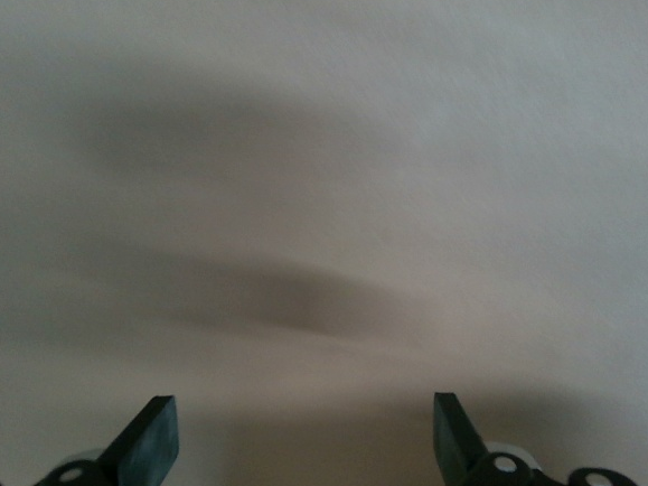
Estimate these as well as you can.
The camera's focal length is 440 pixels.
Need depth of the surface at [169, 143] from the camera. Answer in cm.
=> 19.5 centimeters or so.
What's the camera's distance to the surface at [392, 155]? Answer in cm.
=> Its depth is about 19.8 centimeters.
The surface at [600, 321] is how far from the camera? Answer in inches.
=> The surface at [600, 321] sits about 9.0 inches away.
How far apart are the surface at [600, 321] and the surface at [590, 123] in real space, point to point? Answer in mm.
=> Roughly 106 millimeters in a straight line.
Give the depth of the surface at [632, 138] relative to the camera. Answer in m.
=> It's roughly 0.196 meters from the lens.
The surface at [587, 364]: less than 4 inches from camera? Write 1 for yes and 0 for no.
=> 0
